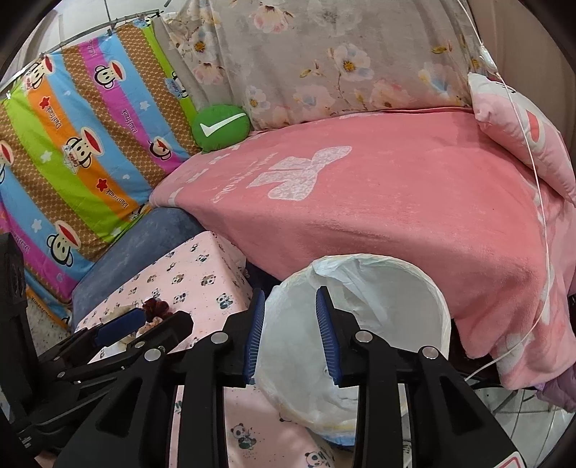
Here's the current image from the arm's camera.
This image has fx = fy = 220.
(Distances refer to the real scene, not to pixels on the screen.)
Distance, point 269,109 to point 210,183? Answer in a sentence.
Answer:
In the real scene, point 269,109 and point 210,183 are separated by 60.8 centimetres, point to point.
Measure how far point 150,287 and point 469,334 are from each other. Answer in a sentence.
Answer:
The direct distance between point 150,287 and point 469,334 works out to 70.0 centimetres.
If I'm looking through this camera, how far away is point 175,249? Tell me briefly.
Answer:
The distance between the lens and point 175,249 is 57.2 centimetres.
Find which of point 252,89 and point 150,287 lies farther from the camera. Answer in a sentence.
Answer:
Seen from the camera, of point 252,89 and point 150,287 the further one is point 252,89.
